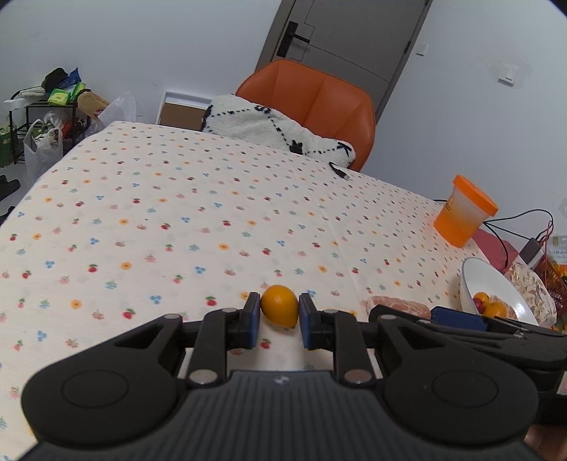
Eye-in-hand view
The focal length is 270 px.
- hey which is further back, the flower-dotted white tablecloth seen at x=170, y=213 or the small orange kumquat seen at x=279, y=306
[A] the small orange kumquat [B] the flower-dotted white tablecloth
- [B] the flower-dotted white tablecloth
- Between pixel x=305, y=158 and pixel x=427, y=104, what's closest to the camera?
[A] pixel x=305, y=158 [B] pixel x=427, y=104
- [A] pixel x=305, y=158
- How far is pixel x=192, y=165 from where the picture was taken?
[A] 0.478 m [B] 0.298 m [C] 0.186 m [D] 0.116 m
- [B] 0.298 m
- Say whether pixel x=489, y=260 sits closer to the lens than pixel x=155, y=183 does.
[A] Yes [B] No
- [B] No
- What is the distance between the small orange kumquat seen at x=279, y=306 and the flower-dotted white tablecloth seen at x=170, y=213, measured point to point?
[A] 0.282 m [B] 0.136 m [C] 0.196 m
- [B] 0.136 m
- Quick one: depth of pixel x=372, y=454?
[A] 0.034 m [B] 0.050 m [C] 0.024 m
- [A] 0.034 m
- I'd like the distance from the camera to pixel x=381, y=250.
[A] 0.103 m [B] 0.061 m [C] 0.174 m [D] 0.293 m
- [D] 0.293 m
